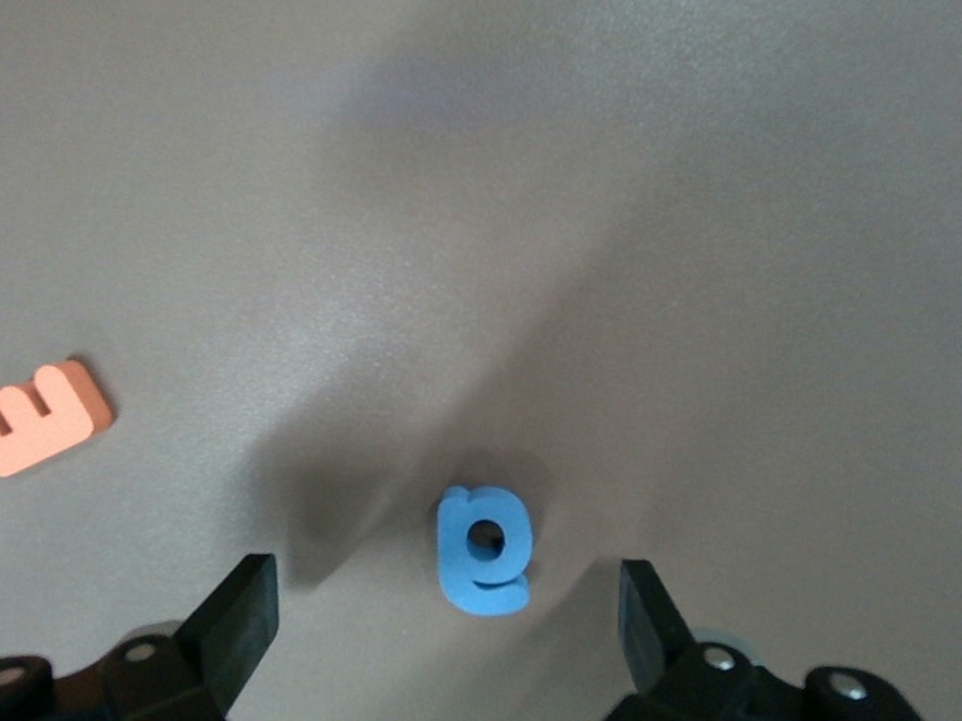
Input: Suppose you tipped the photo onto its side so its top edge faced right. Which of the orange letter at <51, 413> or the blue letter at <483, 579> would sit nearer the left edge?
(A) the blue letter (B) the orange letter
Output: A
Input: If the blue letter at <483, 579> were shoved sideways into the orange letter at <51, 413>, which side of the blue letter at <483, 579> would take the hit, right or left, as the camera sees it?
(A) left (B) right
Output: A
